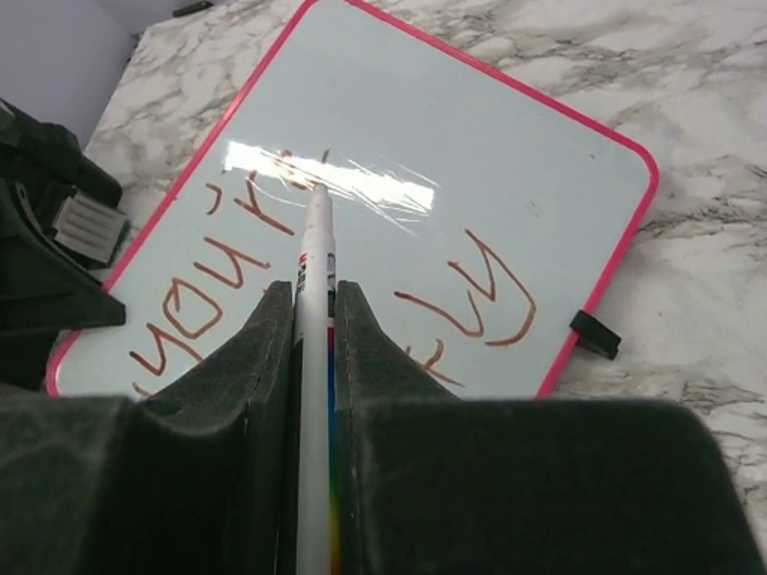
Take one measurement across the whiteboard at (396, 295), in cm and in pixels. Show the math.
Real size ~ 27.6 cm
Endpoints: (177, 182), (555, 377)
Apparent size = sqrt((555 - 177)**2 + (377 - 182)**2) = 425 px
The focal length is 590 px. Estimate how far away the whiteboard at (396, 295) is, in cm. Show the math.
Distance = focal length * real size / apparent size = 590 * 27.6 / 425 = 38.3 cm
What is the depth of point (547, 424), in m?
0.04
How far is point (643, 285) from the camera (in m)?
0.39
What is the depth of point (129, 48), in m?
1.01
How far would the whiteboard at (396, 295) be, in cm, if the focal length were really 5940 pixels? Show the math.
Distance = focal length * real size / apparent size = 5940 * 27.6 / 425 = 385.8 cm
